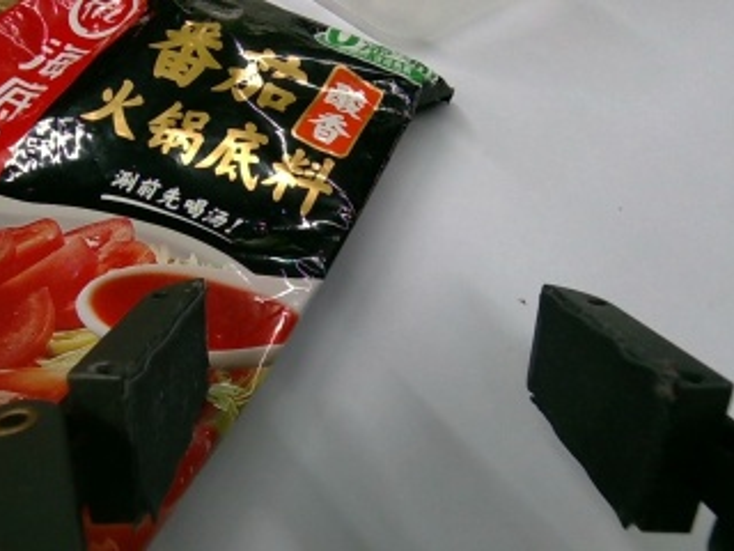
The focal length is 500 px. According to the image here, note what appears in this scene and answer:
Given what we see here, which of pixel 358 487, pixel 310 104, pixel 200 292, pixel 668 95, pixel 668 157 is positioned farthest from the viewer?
pixel 668 95

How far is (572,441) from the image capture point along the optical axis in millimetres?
88

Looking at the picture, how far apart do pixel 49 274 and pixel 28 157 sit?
0.04 metres

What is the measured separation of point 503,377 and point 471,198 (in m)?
0.06

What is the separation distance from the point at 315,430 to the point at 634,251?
118 mm

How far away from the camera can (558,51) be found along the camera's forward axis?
0.23 meters

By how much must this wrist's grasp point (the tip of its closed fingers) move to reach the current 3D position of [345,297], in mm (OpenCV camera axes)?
(-5, 0, 34)

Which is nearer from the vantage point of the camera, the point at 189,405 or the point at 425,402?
the point at 189,405

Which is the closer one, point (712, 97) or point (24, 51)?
point (24, 51)

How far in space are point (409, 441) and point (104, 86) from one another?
13.4 cm

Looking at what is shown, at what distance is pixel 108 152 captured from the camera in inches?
5.30

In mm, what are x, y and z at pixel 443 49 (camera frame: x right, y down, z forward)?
(33, -99, 222)

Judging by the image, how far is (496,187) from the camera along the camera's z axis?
17.8cm

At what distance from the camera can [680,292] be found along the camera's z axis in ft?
0.53

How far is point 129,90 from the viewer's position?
14.2cm

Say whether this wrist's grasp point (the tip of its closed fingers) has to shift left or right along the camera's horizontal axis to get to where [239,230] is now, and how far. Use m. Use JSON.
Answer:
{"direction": "left", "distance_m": 0.031}

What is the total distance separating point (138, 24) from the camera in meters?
0.15

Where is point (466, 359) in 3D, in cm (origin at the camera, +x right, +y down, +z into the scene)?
(2.7, 2.3, 14.0)

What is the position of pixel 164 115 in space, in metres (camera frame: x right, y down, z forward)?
(-0.059, -0.046, 0.139)

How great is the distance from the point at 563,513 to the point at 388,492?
0.04 m

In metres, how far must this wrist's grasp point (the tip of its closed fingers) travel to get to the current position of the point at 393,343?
0.03

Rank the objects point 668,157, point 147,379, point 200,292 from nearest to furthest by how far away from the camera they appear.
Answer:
point 147,379 < point 200,292 < point 668,157

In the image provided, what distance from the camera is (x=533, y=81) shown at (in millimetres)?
215

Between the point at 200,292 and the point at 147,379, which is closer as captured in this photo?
the point at 147,379

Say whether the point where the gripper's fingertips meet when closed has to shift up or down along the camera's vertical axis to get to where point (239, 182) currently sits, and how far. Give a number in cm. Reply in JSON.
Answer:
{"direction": "up", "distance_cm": 3.2}

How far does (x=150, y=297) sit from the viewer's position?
0.08 metres

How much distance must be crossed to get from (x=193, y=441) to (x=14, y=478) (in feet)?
0.11
